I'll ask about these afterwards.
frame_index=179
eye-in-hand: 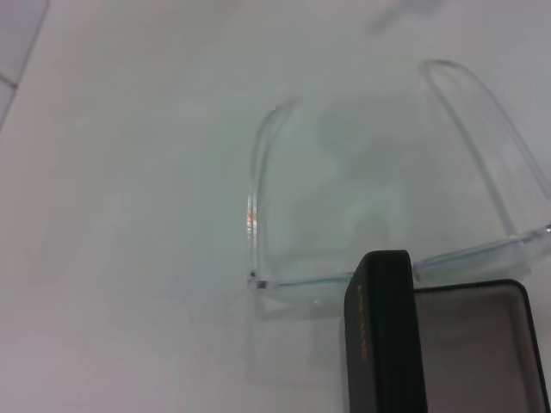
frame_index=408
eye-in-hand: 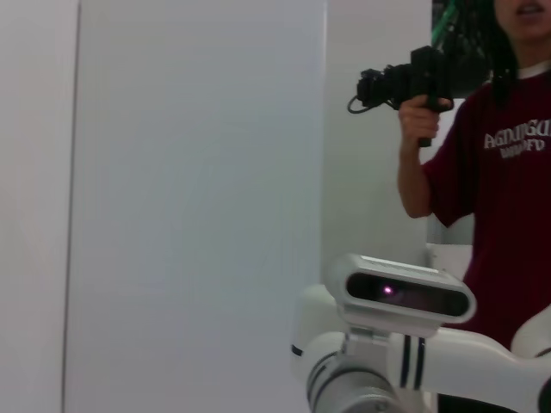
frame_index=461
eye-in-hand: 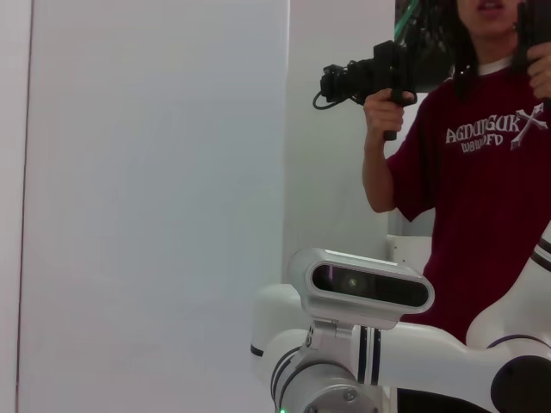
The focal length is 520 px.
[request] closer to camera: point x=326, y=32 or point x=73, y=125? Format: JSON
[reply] {"value": "point x=73, y=125"}
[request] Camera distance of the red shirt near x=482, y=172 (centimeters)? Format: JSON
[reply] {"value_cm": 97.7}
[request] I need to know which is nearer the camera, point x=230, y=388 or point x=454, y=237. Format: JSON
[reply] {"value": "point x=230, y=388"}
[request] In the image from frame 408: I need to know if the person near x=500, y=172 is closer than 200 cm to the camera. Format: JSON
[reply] {"value": true}
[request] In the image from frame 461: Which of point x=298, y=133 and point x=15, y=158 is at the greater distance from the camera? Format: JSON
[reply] {"value": "point x=298, y=133"}
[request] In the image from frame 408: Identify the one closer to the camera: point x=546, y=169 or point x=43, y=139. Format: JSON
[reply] {"value": "point x=43, y=139"}
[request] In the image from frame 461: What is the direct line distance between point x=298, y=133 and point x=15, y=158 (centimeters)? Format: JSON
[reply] {"value_cm": 119.8}
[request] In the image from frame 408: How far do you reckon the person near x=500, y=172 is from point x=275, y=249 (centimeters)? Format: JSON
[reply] {"value_cm": 48.4}
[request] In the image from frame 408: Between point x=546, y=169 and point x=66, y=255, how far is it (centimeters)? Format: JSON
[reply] {"value_cm": 82.6}
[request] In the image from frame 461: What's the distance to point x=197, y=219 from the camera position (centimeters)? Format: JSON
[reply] {"value_cm": 82.7}
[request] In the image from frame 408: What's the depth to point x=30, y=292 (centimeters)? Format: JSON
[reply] {"value_cm": 74.6}
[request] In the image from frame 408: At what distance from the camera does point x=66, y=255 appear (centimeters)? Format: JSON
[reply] {"value_cm": 84.8}
